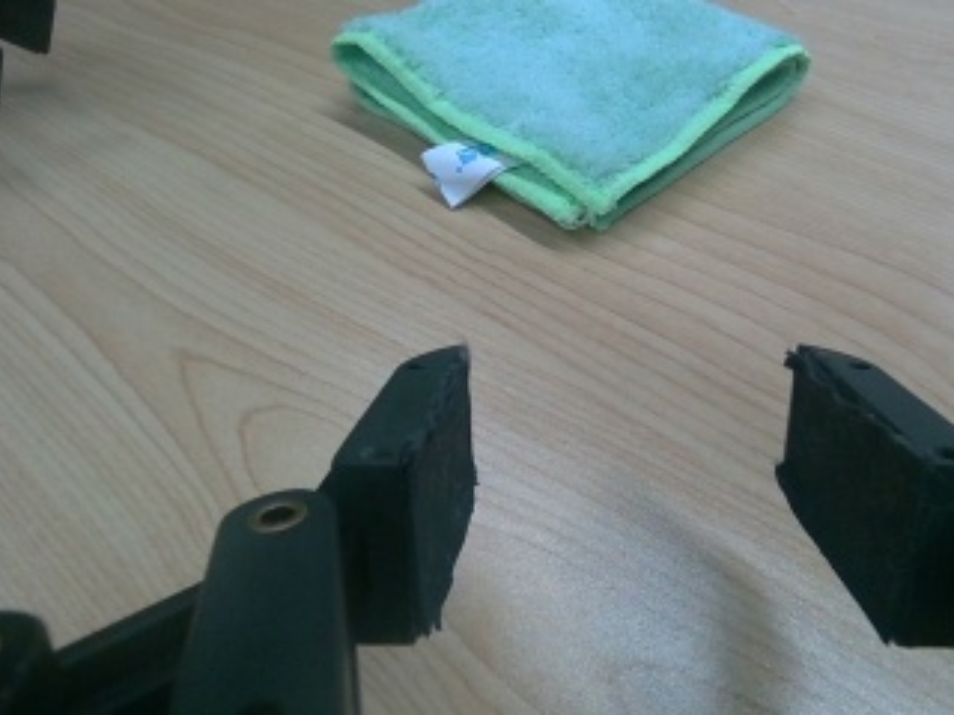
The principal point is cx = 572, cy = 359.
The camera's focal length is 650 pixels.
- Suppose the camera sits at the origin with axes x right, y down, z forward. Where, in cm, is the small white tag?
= (-3.5, -5.8, 19.5)
